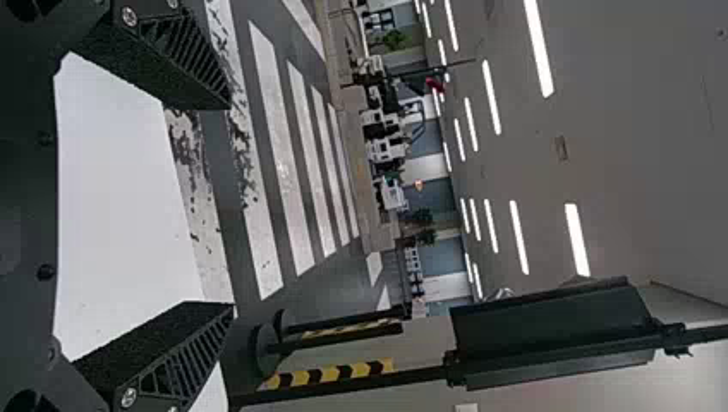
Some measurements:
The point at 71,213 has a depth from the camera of 0.4m.
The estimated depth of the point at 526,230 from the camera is 5.8m.
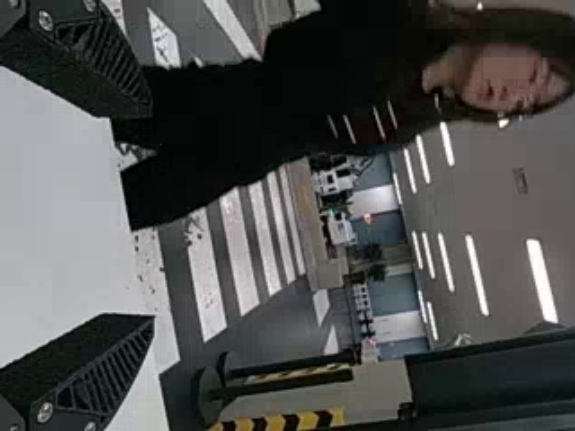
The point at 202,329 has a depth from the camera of 2.5m.
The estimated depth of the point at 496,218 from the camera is 4.7m.
